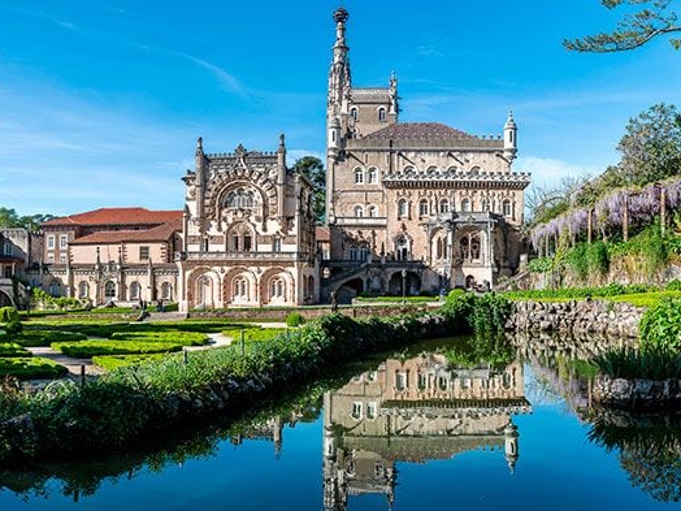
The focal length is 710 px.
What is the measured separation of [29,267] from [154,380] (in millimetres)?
50432

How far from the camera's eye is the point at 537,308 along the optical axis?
31.7 m

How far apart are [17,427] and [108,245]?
162 feet

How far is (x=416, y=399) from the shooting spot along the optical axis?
49.3 ft

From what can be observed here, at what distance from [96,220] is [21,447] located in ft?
175

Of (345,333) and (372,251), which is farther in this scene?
(372,251)

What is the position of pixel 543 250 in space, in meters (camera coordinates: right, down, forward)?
(14.24, -0.37, 49.16)

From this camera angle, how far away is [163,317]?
39727mm

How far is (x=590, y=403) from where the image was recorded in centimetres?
1354

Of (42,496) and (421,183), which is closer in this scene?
(42,496)

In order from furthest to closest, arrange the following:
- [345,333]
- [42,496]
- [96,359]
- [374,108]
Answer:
[374,108], [345,333], [96,359], [42,496]

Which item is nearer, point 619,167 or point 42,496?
point 42,496

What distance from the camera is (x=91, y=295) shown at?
184 ft

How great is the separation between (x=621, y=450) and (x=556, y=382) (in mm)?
6724

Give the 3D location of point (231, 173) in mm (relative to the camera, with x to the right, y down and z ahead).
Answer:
(-7220, -5477, 48673)

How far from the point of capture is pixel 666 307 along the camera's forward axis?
17.0 meters

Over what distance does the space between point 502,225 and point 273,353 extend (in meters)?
40.1

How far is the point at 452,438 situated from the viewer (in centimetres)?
1139

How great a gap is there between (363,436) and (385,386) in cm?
534

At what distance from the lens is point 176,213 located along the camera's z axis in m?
61.2

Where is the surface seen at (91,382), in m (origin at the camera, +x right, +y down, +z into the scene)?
(-3.81, 1.96, 11.25)

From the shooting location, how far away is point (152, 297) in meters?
54.8

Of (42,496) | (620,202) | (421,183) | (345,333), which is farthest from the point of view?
(421,183)
